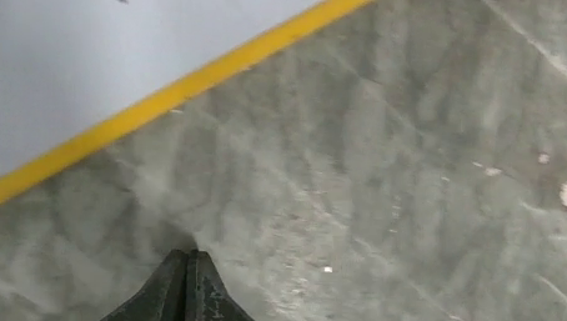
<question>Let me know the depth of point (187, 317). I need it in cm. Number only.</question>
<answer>9.4</answer>
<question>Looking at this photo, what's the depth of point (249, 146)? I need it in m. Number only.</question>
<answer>0.149</answer>
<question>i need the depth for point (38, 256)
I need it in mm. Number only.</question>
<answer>137</answer>
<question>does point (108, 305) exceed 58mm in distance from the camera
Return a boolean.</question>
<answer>True</answer>
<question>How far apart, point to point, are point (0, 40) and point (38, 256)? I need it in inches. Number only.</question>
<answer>2.2</answer>
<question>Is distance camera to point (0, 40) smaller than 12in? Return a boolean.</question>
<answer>True</answer>
